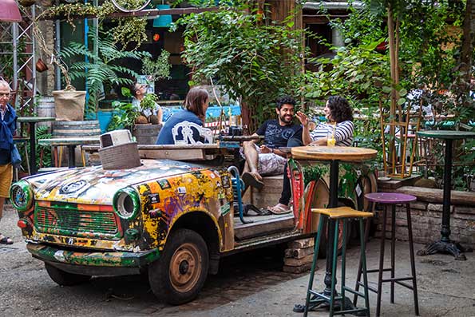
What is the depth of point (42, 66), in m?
13.086
